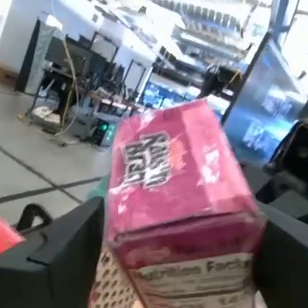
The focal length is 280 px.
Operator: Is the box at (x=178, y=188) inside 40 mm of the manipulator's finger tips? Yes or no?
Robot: Yes.
